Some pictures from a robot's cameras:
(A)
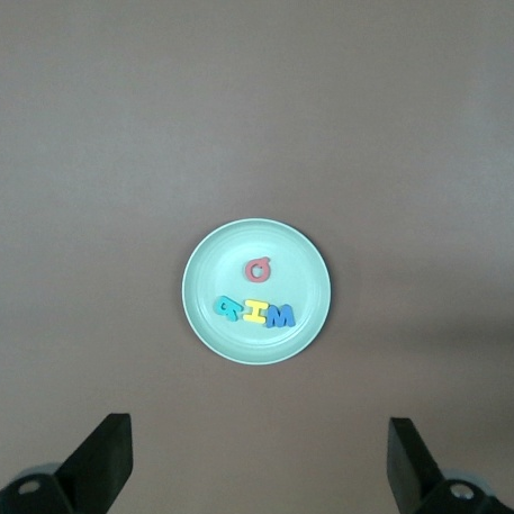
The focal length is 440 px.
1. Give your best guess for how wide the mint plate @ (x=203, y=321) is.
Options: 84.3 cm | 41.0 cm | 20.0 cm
20.0 cm
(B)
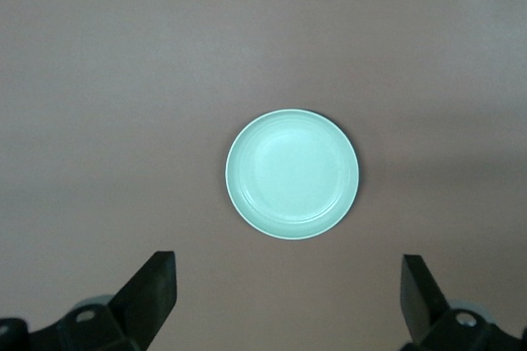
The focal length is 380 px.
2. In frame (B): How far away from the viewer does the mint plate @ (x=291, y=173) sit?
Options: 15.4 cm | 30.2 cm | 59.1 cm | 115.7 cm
59.1 cm
